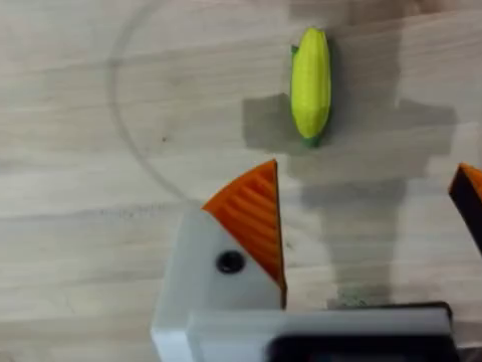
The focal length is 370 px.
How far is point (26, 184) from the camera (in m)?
0.364
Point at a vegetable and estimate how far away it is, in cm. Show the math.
Pixel: (309, 82)
Edges: (311, 27), (311, 146)
Apparent size = 146 − 27 = 119 px
True size ≈ 10.0 cm
Depth = focal length × true size ÷ apparent size = 370 × 10.0 ÷ 119 = 31.1 cm
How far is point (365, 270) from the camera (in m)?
0.362
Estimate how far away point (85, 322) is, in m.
0.395
